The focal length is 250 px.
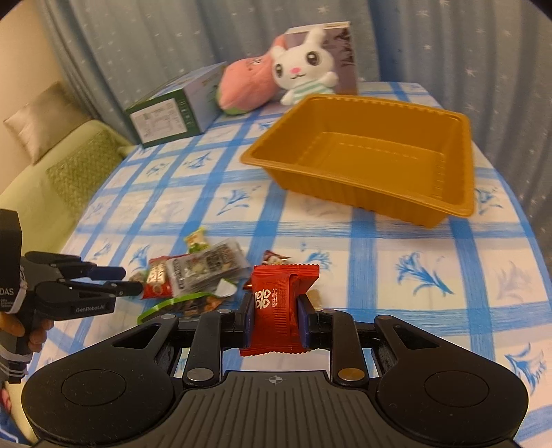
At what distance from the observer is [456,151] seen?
266 mm

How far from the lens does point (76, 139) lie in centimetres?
100.6

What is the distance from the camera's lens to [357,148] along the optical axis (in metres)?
0.37

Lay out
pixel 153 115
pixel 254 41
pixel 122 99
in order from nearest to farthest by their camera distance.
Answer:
pixel 153 115 → pixel 254 41 → pixel 122 99

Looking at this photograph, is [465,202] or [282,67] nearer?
[465,202]

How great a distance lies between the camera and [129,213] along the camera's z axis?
0.42 meters

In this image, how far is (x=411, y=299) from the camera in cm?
21.5

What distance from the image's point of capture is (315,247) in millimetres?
283

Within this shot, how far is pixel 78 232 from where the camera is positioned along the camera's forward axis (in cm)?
44.1

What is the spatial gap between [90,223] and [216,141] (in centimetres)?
32.5

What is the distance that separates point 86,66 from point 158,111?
40.85 inches

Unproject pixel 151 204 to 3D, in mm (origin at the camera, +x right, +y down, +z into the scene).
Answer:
(-219, -62, 422)

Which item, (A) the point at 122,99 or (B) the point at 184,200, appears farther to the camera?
(A) the point at 122,99

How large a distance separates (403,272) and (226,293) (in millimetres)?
176

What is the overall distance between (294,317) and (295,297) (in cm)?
1.3

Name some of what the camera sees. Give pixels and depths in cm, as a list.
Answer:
- red packet [281, 299]: 13.2 cm
- green sofa [69, 165]: 92.9 cm
- orange tray [345, 192]: 28.2 cm

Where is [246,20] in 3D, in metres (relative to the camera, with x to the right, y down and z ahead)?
(-0.088, -0.670, 0.579)

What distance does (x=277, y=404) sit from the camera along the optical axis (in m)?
0.05
